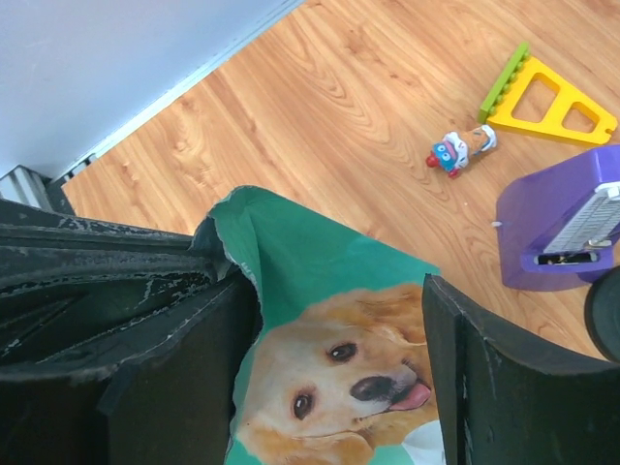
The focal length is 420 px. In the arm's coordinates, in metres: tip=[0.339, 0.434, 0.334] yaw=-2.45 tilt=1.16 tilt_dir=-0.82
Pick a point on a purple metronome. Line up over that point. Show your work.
Purple metronome: pixel (568, 207)
Where the gripper would land: (393, 327)
Gap right in the picture ~ 0.137 m
Gap up in the picture ~ 0.071 m
Picture right, in the arm's axes = (cos(yaw), sin(yaw)) = (cos(-2.45), sin(-2.45)) = (-0.770, -0.638)
Picture up, in the arm's axes = (-sin(yaw), cos(yaw)) = (0.638, -0.770)
Move = gap right * picture right + gap up * picture up = 0.137 * (-0.770, -0.638) + 0.071 * (0.638, -0.770) = (-0.060, -0.142) m
Target = tip + move = (0.339, 0.434) + (-0.060, -0.142) = (0.279, 0.292) m
Distance to move = sqrt((-0.060)**2 + (-0.142)**2) = 0.154 m
Lined up already (within 0.02 m)? 0.154 >= 0.02, so no
